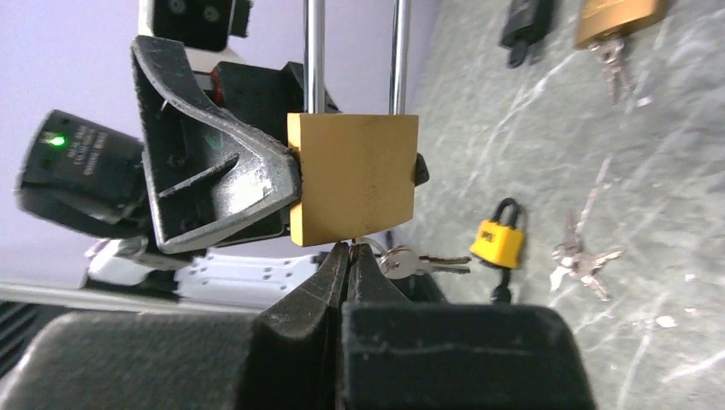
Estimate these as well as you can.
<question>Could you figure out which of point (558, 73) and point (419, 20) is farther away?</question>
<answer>point (419, 20)</answer>
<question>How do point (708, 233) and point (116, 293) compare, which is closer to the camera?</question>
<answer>point (708, 233)</answer>
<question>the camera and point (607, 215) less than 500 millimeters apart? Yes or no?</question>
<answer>Yes.</answer>
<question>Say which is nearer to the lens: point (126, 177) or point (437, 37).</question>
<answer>point (126, 177)</answer>
